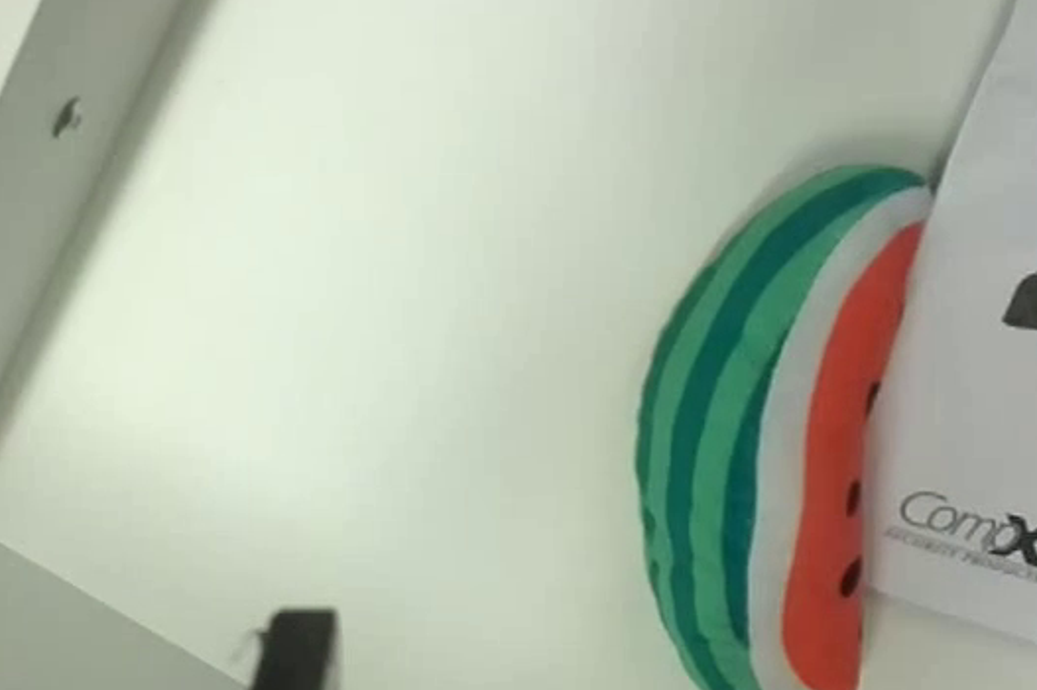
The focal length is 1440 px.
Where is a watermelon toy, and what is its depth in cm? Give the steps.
Pixel: (774, 350)
Edges: (641, 420), (865, 453)
Apparent span = sqrt((865 - 641)**2 + (453 - 420)**2) = 226 px
Real span ~ 4.7 cm
Distance = focal length * real span / apparent span = 1440 * 4.7 / 226 = 29.9 cm
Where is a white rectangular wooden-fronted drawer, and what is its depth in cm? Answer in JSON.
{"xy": [414, 32], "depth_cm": 32.1}
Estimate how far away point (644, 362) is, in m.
0.345
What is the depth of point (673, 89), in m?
0.317
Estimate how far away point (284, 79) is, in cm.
33.1
